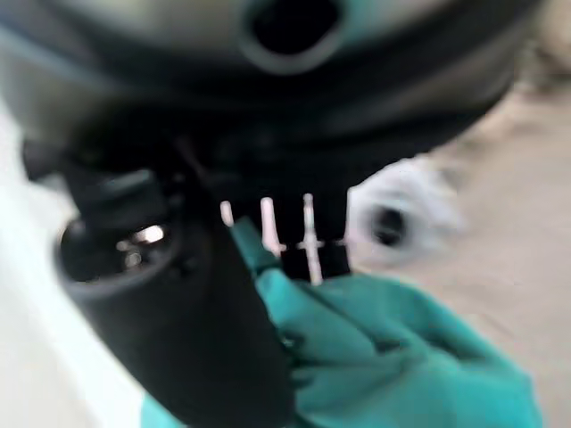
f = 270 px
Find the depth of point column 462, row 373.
Around 0.089 m
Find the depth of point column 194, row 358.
Around 0.061 m
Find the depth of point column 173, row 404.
Around 0.067 m
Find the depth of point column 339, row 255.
Around 0.132 m
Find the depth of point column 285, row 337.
Around 0.094 m
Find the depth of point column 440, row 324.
Around 0.101 m
